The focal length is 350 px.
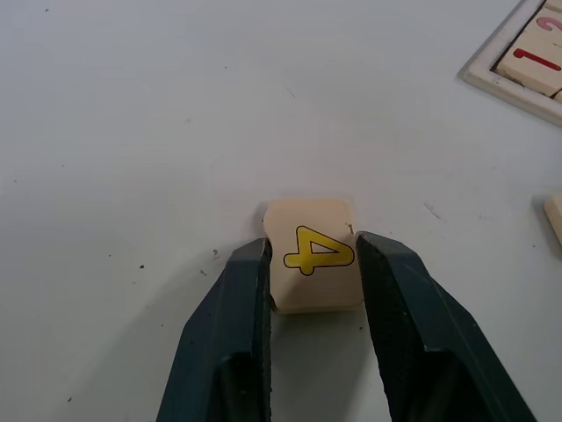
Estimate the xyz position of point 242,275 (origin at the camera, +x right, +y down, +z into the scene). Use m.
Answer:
(-0.008, 0.014, 0.075)

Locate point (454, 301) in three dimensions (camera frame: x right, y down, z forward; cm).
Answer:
(3.4, 1.8, 6.6)

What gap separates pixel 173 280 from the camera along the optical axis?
0.10m

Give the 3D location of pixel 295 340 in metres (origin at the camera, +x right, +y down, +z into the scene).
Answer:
(0.004, 0.035, 0.093)

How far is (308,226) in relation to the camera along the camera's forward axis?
4.14 inches

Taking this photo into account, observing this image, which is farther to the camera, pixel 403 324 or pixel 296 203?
pixel 296 203

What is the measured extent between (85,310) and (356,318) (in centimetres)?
7.4

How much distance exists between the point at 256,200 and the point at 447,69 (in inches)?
4.50

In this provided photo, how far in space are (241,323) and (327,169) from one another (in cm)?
7.5

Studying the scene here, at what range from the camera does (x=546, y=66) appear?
15.5 centimetres

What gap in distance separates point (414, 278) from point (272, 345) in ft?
0.14

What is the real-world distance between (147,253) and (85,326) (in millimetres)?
25

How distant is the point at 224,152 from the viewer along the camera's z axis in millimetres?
125

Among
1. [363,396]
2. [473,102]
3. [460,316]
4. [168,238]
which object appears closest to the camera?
[460,316]

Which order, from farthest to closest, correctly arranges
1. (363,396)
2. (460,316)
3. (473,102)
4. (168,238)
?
(473,102) → (168,238) → (363,396) → (460,316)

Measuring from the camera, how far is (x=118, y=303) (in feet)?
0.31

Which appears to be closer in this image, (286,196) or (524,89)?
(286,196)

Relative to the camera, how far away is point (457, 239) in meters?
0.11

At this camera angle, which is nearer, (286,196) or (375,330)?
(375,330)

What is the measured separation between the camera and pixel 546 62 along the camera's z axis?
15.6 centimetres

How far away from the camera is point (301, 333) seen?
0.308 feet

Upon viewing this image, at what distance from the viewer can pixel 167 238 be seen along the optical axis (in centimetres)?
10.6

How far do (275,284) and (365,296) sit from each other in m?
0.03
